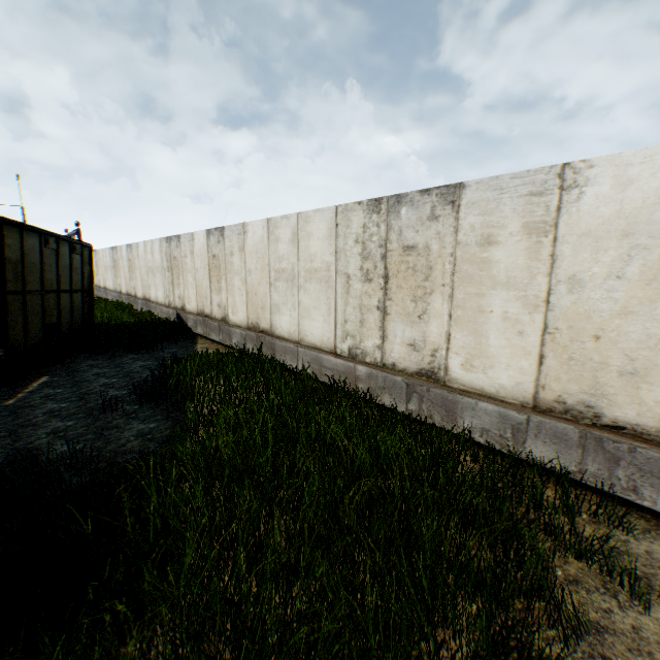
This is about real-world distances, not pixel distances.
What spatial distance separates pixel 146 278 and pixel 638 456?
60.3 ft

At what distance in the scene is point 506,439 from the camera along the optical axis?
448 centimetres

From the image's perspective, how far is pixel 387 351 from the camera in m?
5.86

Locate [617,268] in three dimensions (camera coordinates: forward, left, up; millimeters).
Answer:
(3471, -3021, 645)

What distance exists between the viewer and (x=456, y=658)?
7.48 ft

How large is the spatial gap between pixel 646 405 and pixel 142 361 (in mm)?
10314

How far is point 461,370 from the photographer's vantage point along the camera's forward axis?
488cm

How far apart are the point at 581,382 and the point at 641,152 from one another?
2423mm

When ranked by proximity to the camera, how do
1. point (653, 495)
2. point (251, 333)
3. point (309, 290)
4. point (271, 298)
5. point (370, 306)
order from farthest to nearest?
point (251, 333)
point (271, 298)
point (309, 290)
point (370, 306)
point (653, 495)

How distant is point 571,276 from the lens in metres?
3.77

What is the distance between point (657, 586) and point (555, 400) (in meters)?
1.80

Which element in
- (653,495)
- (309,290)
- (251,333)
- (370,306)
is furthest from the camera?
(251,333)

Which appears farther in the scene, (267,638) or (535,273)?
(535,273)

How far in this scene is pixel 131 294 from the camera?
19219mm

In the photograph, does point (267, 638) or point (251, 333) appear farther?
point (251, 333)

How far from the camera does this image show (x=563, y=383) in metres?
3.95

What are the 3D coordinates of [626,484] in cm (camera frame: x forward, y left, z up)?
(360, -324, -168)

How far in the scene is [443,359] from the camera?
5066mm

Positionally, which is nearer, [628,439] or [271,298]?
[628,439]

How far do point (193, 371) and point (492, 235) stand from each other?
6.56 metres

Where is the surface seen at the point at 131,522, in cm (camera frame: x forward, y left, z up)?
(310, 186, -181)

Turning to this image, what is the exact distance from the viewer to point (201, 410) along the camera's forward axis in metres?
5.83

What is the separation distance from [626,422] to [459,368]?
1897mm
